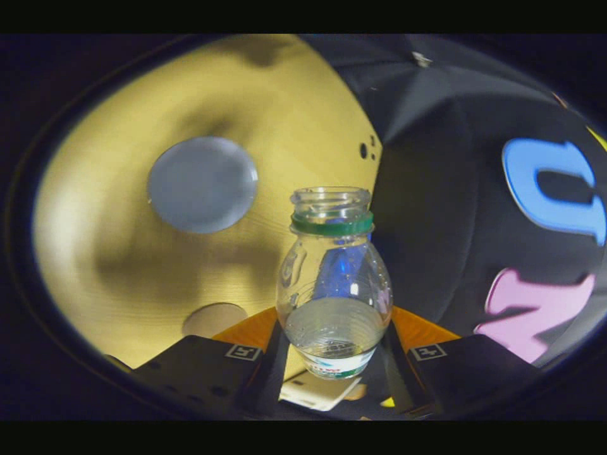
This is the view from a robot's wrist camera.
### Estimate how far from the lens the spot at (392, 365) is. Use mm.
Somewhere near 72 millimetres.

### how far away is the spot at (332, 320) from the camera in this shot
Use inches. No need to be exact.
It's roughly 3 inches from the lens.

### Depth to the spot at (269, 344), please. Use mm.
Close to 86 millimetres.

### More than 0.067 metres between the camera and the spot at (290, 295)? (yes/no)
Yes

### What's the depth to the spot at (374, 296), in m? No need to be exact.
That's 0.09 metres.

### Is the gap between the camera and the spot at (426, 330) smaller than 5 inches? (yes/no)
Yes

